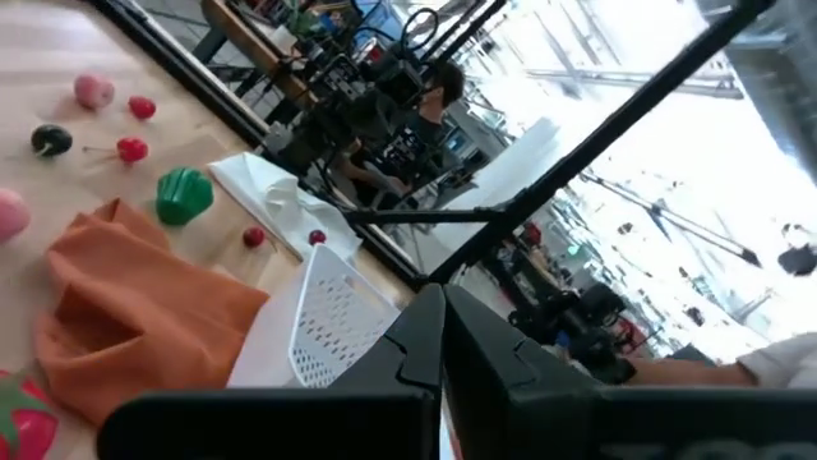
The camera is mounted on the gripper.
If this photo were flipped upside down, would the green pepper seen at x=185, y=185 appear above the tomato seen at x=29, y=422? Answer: No
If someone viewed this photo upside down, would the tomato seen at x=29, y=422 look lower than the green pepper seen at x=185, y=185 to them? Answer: No
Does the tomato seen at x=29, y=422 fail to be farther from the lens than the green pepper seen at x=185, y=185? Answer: Yes
